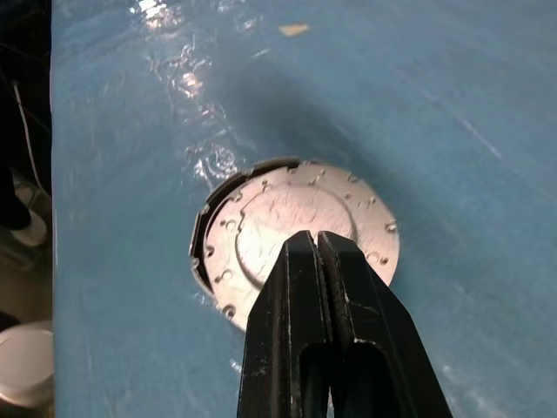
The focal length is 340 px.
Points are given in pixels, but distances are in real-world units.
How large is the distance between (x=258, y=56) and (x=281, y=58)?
2.7cm

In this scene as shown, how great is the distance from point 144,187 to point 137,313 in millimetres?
106

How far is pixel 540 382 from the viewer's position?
0.14m

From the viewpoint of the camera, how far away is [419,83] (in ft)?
0.87

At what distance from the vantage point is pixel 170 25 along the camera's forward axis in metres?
0.44

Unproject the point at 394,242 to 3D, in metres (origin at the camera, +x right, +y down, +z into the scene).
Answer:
(0.046, 0.012, 0.133)

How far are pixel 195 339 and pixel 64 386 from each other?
0.269ft

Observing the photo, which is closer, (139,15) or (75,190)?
(75,190)

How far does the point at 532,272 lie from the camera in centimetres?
16.9

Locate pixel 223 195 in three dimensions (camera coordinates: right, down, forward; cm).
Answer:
(-2.8, -0.8, 18.2)

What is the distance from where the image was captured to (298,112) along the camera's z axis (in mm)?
279

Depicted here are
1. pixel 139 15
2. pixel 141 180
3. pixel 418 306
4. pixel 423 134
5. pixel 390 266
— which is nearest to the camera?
pixel 390 266

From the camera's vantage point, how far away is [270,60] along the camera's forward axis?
0.34 metres

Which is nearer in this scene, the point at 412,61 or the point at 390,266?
the point at 390,266

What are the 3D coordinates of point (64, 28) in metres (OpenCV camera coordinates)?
(-0.326, -0.282, 0.520)

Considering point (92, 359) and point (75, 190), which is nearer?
point (92, 359)

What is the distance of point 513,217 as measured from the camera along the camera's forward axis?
187 millimetres

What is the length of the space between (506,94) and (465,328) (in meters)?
0.17

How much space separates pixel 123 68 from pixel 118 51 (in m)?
0.05

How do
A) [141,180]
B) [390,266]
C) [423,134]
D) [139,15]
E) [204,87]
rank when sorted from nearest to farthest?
[390,266] → [423,134] → [141,180] → [204,87] → [139,15]

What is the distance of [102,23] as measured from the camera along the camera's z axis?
1.624 ft

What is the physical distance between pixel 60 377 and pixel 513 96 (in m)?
0.34

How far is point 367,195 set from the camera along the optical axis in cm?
15.6
